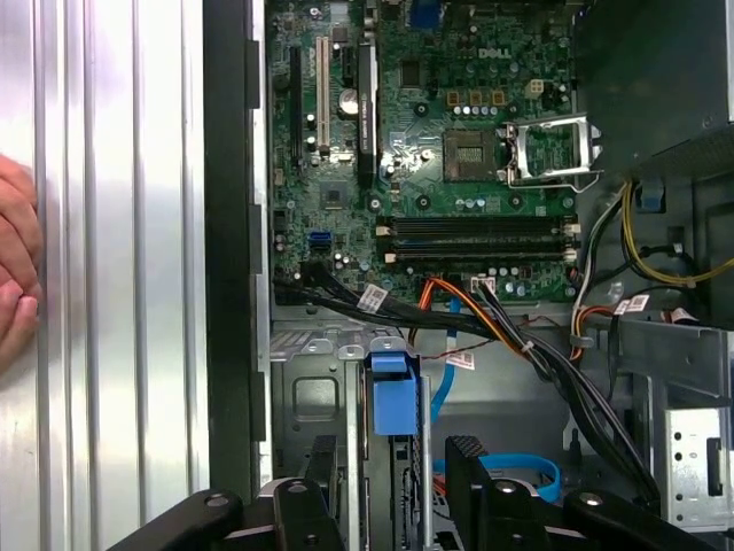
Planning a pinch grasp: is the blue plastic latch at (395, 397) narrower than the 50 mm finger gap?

yes

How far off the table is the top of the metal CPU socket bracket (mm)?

It reaches 41 mm.

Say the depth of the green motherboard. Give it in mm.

Roughly 368 mm.

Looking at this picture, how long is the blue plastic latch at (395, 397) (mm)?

around 41 mm

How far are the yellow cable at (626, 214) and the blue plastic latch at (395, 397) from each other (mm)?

Somewhere around 254 mm.

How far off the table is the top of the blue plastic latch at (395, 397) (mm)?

Its top is 163 mm up.

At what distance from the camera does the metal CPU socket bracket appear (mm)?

Maybe 370 mm.

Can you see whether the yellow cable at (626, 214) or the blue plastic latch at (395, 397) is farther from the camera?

The more distant is the yellow cable.

